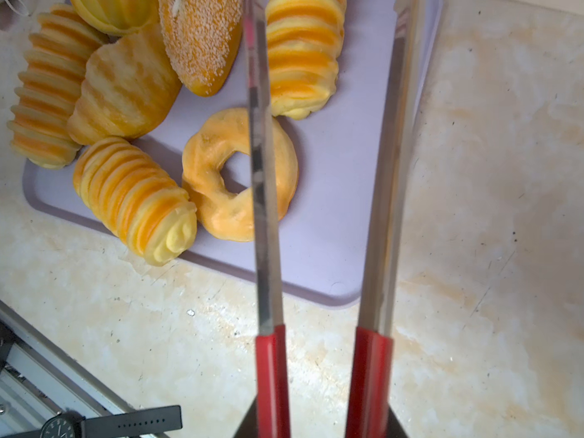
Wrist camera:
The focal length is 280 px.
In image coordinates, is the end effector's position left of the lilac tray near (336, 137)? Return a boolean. True
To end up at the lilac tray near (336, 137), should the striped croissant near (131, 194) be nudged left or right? right
